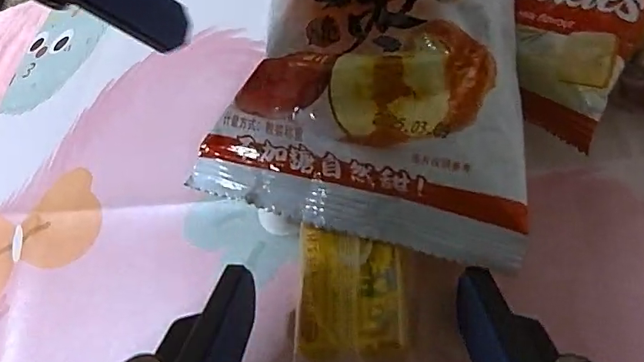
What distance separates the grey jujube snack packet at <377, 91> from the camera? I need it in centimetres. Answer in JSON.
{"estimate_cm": 12.2}

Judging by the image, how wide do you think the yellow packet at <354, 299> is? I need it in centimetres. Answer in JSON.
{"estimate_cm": 2.8}

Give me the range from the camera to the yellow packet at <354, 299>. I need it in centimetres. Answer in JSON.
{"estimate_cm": 11.6}

